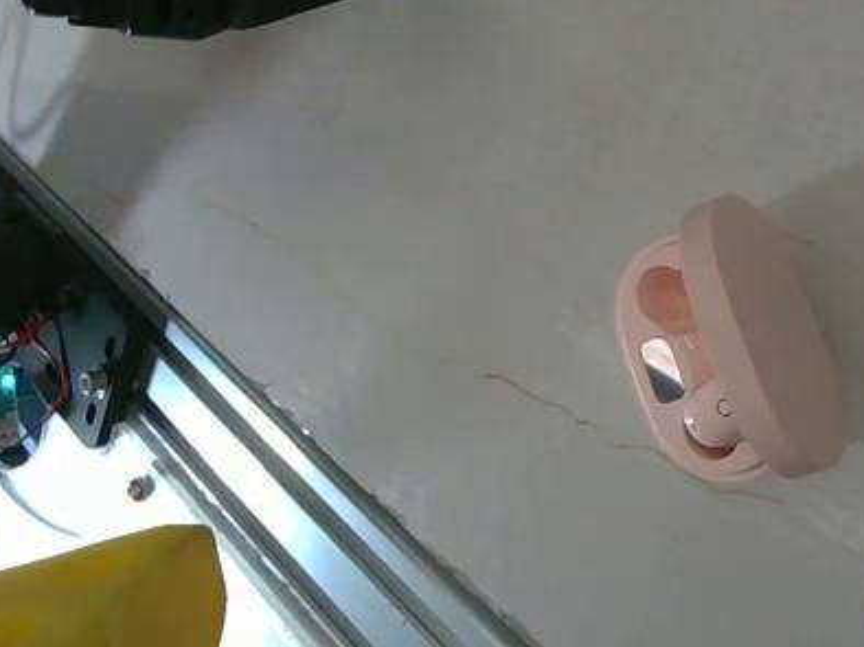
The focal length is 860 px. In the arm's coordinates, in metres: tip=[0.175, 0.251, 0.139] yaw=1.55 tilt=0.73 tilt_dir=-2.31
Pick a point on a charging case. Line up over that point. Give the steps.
Charging case: pixel (733, 373)
Spot straight below the gripper: (790, 438)
Offset right in the picture ≈ -0.009 m
Offset up in the picture ≈ 0.012 m
Picture right, in the arm's axes = (cos(yaw), sin(yaw)) = (cos(1.55), sin(1.55)) = (0.021, 1.000)
Picture up, in the arm's axes = (-sin(yaw), cos(yaw)) = (-1.000, 0.021)
Move = offset right × picture right + offset up × picture up = -0.009 × (0.021, 1.000) + 0.012 × (-1.000, 0.021) = (-0.012, -0.009) m
Target = tip + move = (0.175, 0.251) + (-0.012, -0.009) = (0.163, 0.242) m
Length of the move = √((-0.012)² + (-0.009)²) = 0.015 m
Lined up to begin with (within 0.02 m)? 0.015 < 0.02, so yes
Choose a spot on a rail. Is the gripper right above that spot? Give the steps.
Rail: pixel (281, 461)
Spot straight below the gripper: (790, 438)
Offset right in the picture ≈ -0.207 m
Offset up in the picture ≈ -0.045 m
Picture right, in the arm's axes = (cos(yaw), sin(yaw)) = (cos(1.55), sin(1.55)) = (0.021, 1.000)
Picture up, in the arm's axes = (-sin(yaw), cos(yaw)) = (-1.000, 0.021)
Move = offset right × picture right + offset up × picture up = -0.207 × (0.021, 1.000) + (-0.045) × (-1.000, 0.021) = (0.041, -0.208) m
Target = tip + move = (0.175, 0.251) + (0.041, -0.208) = (0.216, 0.043) m
Length of the move = √(0.041² + (-0.208)²) = 0.212 m
Lined up (within 0.02 m)? 0.212 ≥ 0.02, so no
